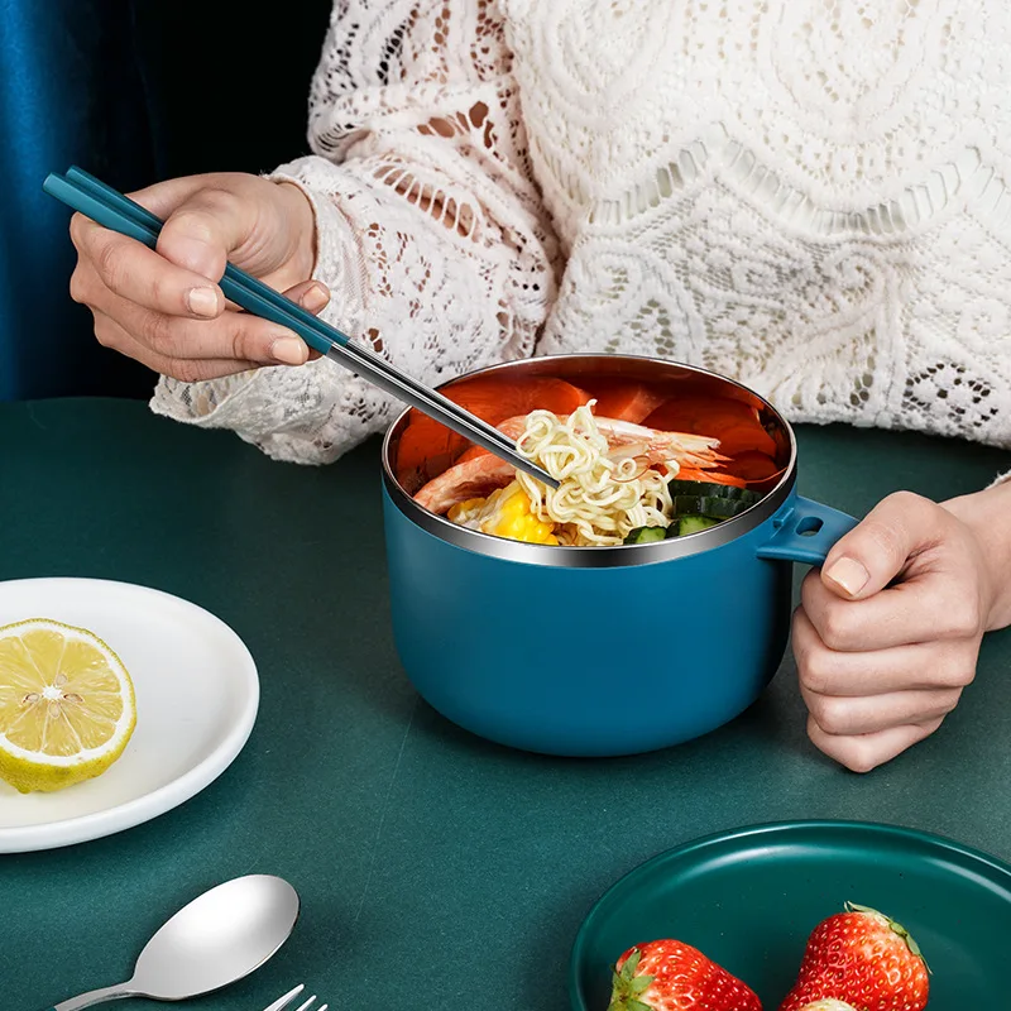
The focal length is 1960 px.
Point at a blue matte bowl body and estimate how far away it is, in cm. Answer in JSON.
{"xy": [599, 609], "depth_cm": 64.9}
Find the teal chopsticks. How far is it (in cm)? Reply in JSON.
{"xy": [288, 317], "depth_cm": 69.4}
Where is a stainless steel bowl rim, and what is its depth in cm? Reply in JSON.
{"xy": [592, 554], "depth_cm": 64.2}
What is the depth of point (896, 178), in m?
0.839
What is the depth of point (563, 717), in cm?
67.2
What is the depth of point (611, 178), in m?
0.888
